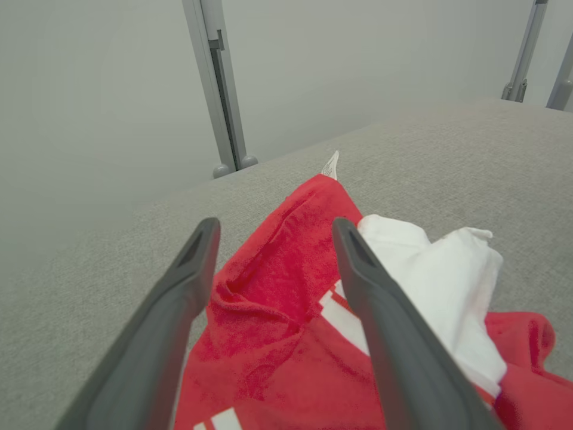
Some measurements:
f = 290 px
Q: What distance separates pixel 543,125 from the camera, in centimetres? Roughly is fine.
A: 38 centimetres
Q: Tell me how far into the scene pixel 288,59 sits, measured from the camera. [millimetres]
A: 598 millimetres
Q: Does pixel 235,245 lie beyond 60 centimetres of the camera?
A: No
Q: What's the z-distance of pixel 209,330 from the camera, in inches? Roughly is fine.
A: 7 inches
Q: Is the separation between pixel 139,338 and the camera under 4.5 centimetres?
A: No
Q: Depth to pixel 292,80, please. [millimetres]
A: 625 millimetres
